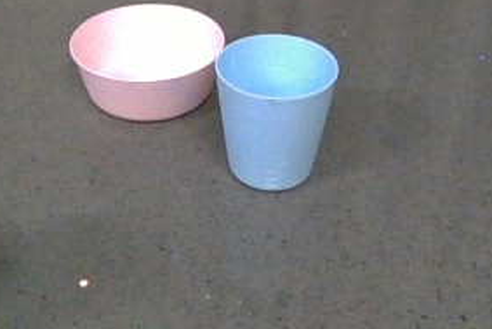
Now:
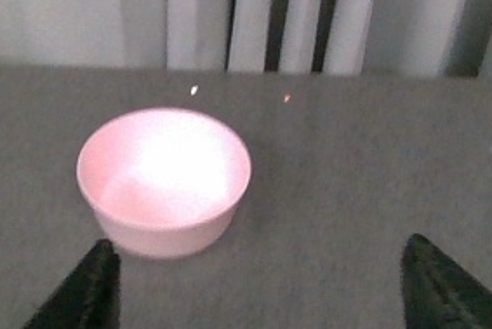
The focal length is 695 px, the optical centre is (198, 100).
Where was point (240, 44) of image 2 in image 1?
out of view
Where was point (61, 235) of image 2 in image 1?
[57, 110]
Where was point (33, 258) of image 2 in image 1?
[32, 126]
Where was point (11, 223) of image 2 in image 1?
[12, 103]
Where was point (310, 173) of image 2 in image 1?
hidden
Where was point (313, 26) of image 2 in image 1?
out of view
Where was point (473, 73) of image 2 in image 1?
out of view
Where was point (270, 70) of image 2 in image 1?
out of view
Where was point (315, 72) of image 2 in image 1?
out of view
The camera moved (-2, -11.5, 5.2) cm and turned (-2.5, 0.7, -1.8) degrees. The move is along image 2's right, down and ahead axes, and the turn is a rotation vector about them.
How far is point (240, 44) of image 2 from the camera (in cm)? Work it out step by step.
In image 1: out of view, so can't triangulate
Depth ≈ 63.8 cm
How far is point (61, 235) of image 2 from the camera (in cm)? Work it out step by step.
In image 1: (57, 110)
Lens distortion: small
Without the rotation = (57, 110) rotated by (2.5, -0.7, 1.8) degrees = (48, 75)
Shift in y = 75 - 235 = -160 px
Pixels from centre = 75 - 100 = -25 px
Depth = (focal length * move down - pixels from centre * move ahead) / shift = (695 * (-11.5) - (-25) * 5.2) / (-160) = (-7992.5 - (-130)) / (-160) = -7862.5 / (-160) = 49.1 cm
